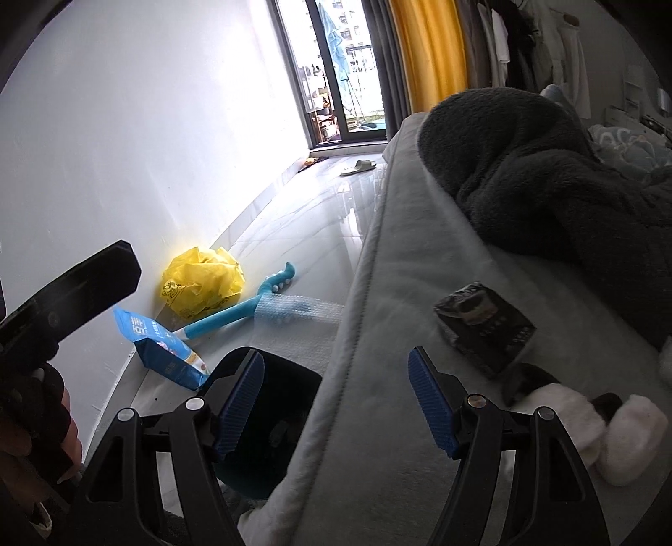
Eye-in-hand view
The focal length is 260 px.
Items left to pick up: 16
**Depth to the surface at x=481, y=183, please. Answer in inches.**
9.5 inches.

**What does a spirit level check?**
Whether a surface is level

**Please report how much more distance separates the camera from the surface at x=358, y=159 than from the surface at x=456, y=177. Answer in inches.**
60.3 inches.

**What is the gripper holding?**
Nothing, its jaws are open.

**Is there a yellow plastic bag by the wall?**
Yes, on the floor.

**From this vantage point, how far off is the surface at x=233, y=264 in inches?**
40.0 inches.

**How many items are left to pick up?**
There are 16 items left to pick up.

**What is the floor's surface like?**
The floor is shiny and pale with faint marbled streaks.

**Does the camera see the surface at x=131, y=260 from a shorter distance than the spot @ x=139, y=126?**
Yep.

